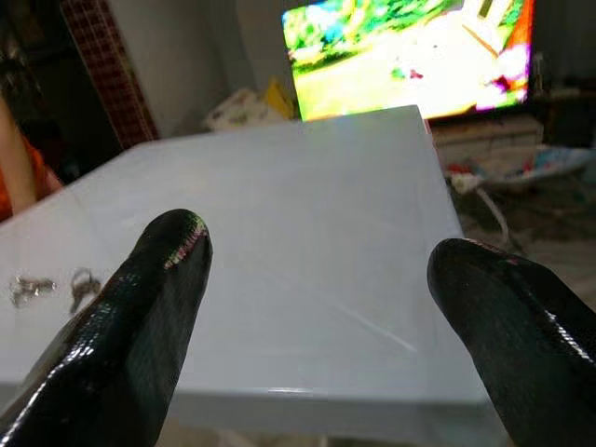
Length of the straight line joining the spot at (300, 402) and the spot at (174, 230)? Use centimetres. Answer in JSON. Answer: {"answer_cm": 19.7}
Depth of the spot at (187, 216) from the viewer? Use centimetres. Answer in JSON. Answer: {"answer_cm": 9.8}
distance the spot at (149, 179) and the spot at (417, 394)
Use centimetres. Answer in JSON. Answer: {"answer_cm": 74.2}
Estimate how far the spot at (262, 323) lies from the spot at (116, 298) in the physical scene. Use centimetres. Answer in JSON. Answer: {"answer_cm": 25.9}
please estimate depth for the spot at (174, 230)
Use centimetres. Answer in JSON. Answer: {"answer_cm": 9.0}
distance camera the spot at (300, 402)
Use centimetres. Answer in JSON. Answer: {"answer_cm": 24.6}
